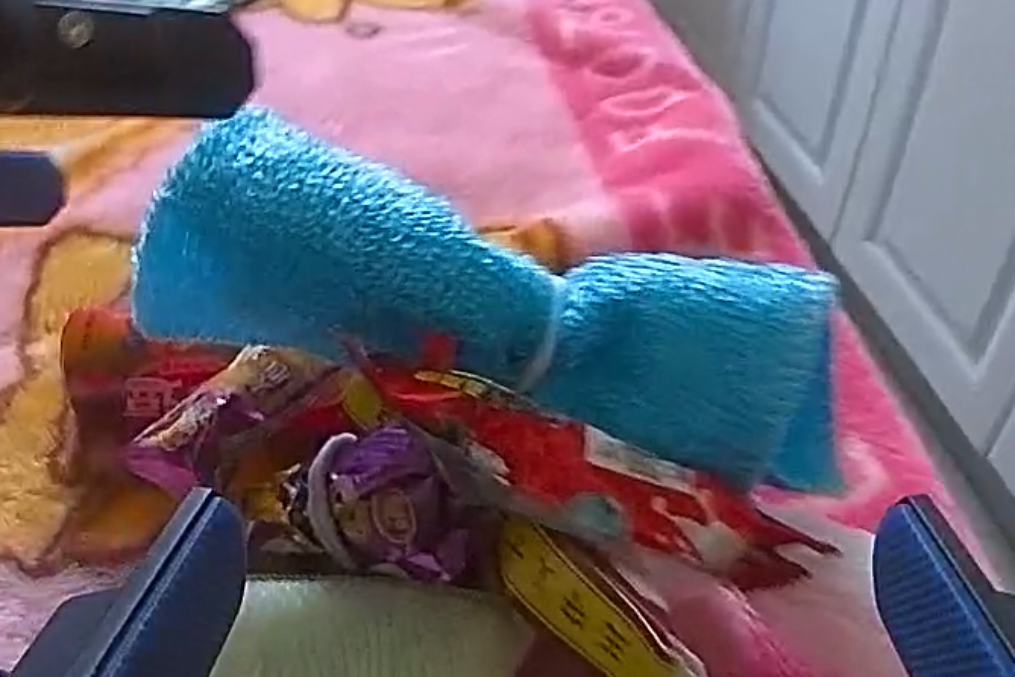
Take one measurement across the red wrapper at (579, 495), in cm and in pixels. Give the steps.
True span: about 2.1 cm
Edge pixels: (564, 532), (605, 434)
Span in the image = sqrt((605 - 564)^2 + (532 - 434)^2) = 106 px
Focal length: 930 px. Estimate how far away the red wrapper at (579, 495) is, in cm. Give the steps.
Depth = focal length * true span / span in the image = 930 * 2.1 / 106 = 18.4 cm
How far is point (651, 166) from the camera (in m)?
0.39
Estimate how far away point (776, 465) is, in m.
0.20
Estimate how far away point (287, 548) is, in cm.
21.5
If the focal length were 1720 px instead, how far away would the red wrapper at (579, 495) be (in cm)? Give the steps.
Depth = focal length * true span / span in the image = 1720 * 2.1 / 106 = 34.1 cm
